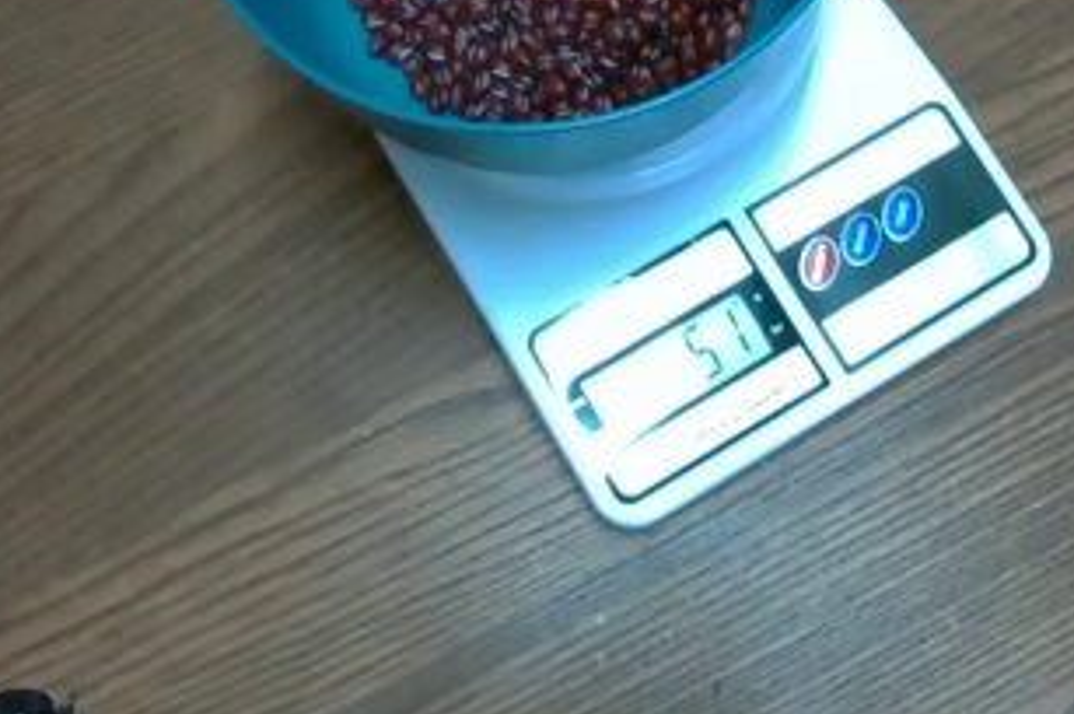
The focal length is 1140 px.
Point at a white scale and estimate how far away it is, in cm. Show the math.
Position in the image: (715, 285)
Edge pixels: (501, 342), (945, 83)
Apparent span = √((945 - 501)² + (342 - 83)²) = 514 px
True span ≈ 15.1 cm
Depth = focal length · true span / apparent span = 1140 · 15.1 / 514 = 33.5 cm
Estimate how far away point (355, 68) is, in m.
0.316
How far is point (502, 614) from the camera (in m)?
0.322
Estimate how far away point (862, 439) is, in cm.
33.2
